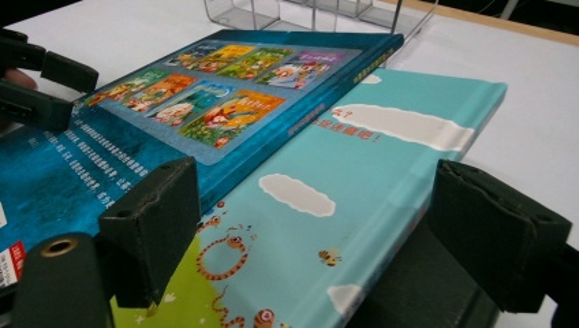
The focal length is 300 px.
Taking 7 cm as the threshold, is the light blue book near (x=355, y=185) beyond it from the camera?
Yes.

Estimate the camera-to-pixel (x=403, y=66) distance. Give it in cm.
30.1

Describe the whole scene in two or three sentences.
Two illustrated books rest on a white tabletop, a dark blue one partly on top of a light blue one with clouds. Black gripper parts come into view at the left and right. Behind the books there is a clear, see-through holder or stand.

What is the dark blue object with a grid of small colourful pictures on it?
A book

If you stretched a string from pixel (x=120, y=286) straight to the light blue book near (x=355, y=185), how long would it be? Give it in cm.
8.7

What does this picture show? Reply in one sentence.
Two colourful picture books lie overlapping on a white table, with dark gripper fingers reaching in around them.

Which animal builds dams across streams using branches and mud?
The beaver

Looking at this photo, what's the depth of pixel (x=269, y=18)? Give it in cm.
37.8

